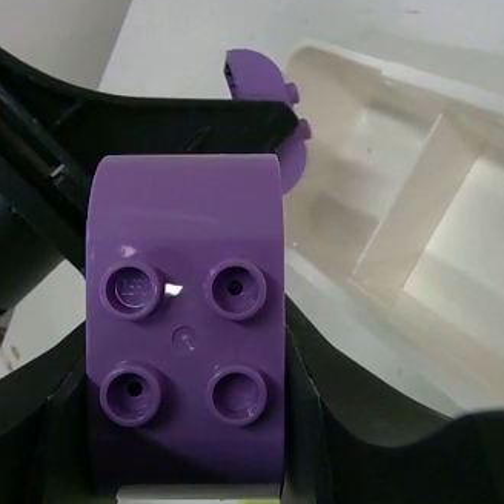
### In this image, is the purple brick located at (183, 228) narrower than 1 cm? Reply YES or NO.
NO

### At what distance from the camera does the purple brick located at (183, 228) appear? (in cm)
roughly 10.4 cm

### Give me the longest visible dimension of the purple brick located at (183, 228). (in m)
roughly 0.059 m

